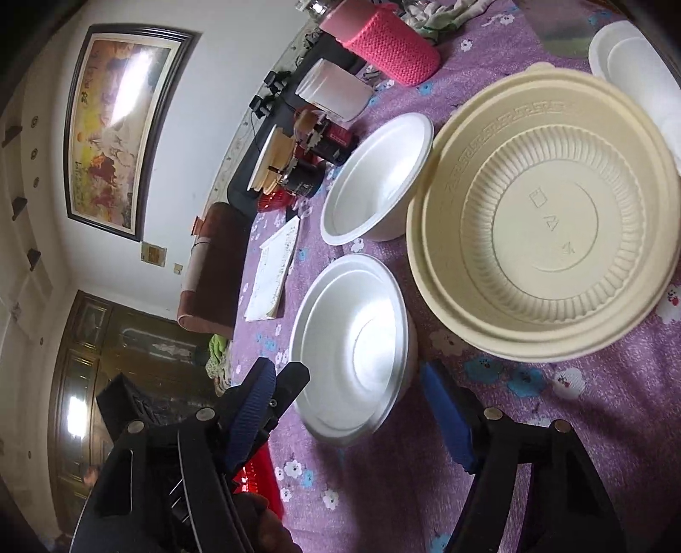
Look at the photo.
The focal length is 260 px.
Find the depth of the cream plastic bowl at (549, 221). I need it in metres. Use a full sentence.
The camera depth at the cream plastic bowl at (549, 221) is 0.108m.

Measure how far the cream plastic bowl at (549, 221) and the white foam bowl at (353, 340) are from each other. I need it in metres. Use a full sentence.
The straight-line distance between the cream plastic bowl at (549, 221) and the white foam bowl at (353, 340) is 0.166m.

Give me the direct distance from pixel (242, 425) to pixel (306, 346). I need it in metres. Use a full sentence.
Taking depth into account, pixel (242, 425) and pixel (306, 346) are 0.142m apart.

At what distance from the camera does pixel (288, 430) appear, in metres? Use a full sentence.
In this image, the depth of pixel (288, 430) is roughly 0.273m.

